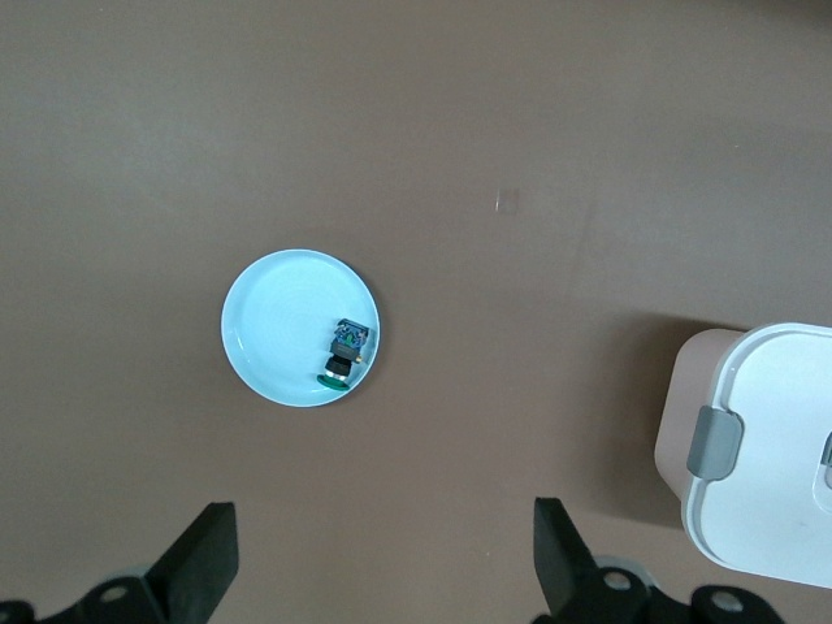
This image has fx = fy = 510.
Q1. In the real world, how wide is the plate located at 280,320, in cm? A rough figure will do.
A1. 19 cm

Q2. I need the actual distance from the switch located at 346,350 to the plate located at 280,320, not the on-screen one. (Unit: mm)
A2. 92 mm

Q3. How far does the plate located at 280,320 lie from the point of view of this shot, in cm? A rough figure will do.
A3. 60 cm

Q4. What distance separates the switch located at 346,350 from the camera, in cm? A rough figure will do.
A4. 57 cm

